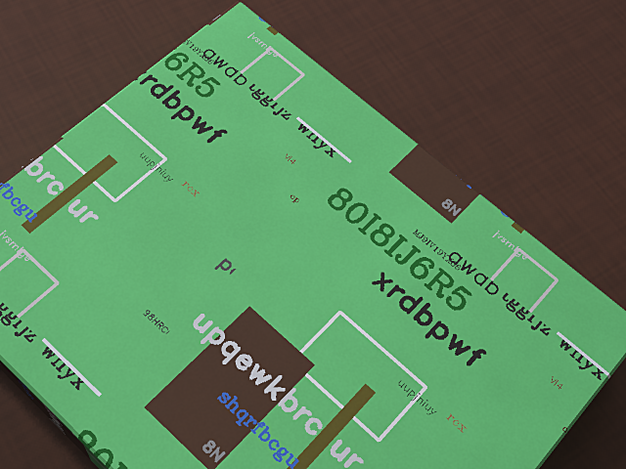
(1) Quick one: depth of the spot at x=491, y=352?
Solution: 0.241 meters
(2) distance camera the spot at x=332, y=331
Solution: 0.239 meters
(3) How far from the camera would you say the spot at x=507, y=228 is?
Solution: 0.258 meters
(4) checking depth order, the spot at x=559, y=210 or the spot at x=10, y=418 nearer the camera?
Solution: the spot at x=10, y=418
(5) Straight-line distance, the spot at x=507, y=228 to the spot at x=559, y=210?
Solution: 0.038 meters
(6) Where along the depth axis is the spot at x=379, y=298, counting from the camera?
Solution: 0.244 meters
